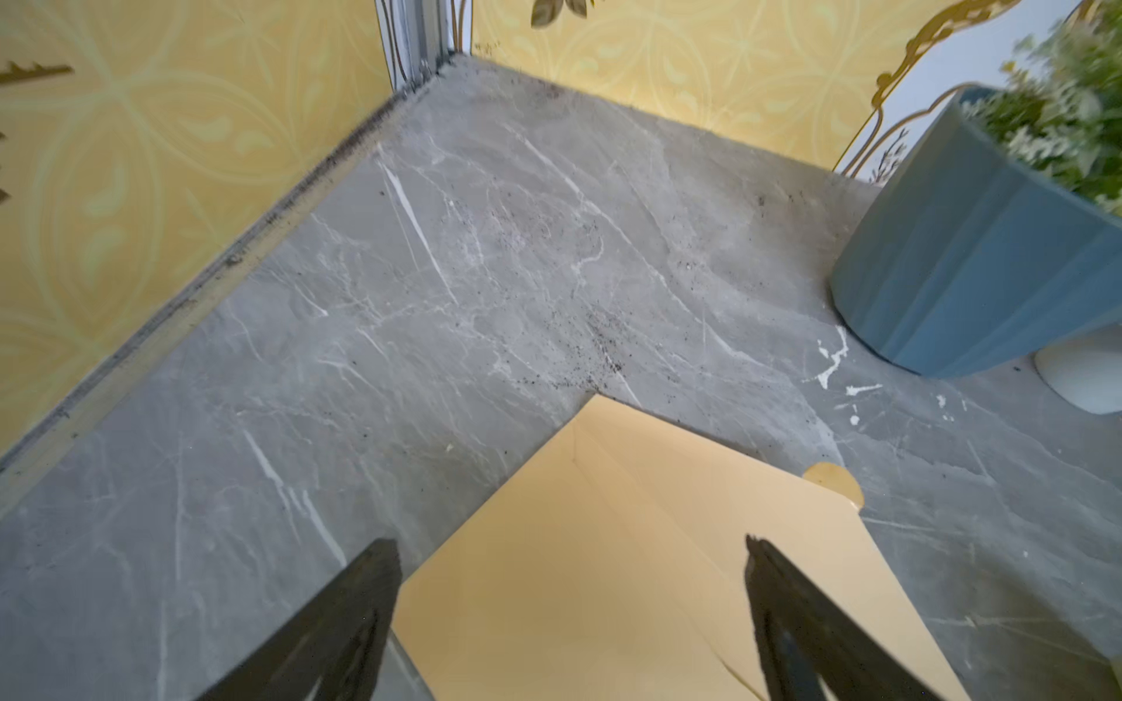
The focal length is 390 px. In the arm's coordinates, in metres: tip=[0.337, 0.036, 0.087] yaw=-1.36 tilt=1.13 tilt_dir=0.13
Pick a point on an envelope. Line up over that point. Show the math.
Envelope: pixel (582, 594)
Spot straight below the gripper: (531, 599)
Error right in the picture ≈ 0.021 m
Error up in the picture ≈ 0.002 m
Picture right, in the arm's axes = (cos(yaw), sin(yaw)) = (cos(-1.36), sin(-1.36)) = (0.209, -0.978)
Picture up, in the arm's axes = (-sin(yaw), cos(yaw)) = (0.978, 0.209)
Move = error right * picture right + error up * picture up = 0.021 * (0.209, -0.978) + 0.002 * (0.978, 0.209) = (0.006, -0.020) m
New position = tip + move = (0.337, 0.036) + (0.006, -0.020) = (0.343, 0.016) m
Length of the move = sqrt(0.006^2 + (-0.020)^2) = 0.021 m
Already lined up (within 0.02 m)? 0.021 >= 0.02, so no
